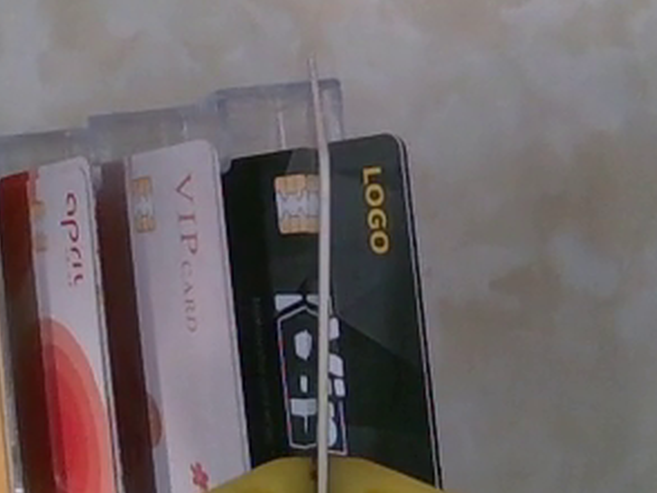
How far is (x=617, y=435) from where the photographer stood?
11.09 inches

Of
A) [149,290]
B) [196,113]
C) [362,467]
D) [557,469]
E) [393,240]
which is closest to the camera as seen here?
[362,467]

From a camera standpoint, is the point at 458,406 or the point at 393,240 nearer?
the point at 393,240

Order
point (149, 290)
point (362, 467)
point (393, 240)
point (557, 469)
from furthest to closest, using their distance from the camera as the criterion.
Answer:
point (557, 469) → point (149, 290) → point (393, 240) → point (362, 467)

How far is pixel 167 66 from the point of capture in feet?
0.826

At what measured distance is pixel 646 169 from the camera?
282mm

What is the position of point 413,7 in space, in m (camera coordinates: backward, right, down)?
(-0.266, 0.026, -0.073)

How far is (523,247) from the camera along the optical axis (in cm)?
27.4

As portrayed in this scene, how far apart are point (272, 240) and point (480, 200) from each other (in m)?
0.116

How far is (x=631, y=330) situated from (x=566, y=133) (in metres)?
0.065

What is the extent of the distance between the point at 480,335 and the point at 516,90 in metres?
0.076

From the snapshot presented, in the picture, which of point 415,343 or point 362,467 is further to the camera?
point 415,343

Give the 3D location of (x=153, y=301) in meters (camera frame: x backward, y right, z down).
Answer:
(-0.180, -0.036, 0.011)

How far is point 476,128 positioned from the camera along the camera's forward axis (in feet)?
0.888

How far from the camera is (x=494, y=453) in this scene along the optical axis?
0.274m

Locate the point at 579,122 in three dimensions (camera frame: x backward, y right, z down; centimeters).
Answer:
(-27.7, 7.9, -3.9)

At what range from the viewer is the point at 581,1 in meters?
0.276

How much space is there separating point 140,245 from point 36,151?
0.263 feet

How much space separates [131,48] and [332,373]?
13.0 centimetres

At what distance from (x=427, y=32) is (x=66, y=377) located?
0.148 meters

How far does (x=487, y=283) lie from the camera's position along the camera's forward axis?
0.272 metres

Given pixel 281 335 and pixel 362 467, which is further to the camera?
pixel 281 335

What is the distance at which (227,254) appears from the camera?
0.164 metres
